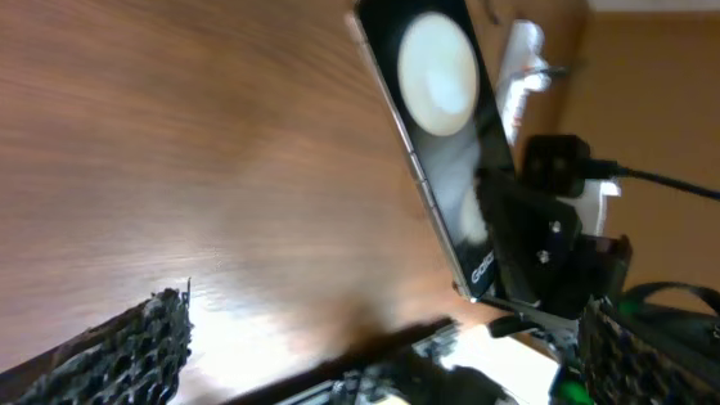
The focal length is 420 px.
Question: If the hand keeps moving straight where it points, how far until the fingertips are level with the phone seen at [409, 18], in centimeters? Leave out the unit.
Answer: 11.7

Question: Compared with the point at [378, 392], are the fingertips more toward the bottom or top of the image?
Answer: top

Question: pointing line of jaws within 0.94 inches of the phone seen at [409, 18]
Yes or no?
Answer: no

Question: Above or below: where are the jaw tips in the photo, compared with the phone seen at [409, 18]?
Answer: below

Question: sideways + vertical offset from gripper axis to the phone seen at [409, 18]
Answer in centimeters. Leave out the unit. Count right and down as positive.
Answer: (0.8, -5.4)

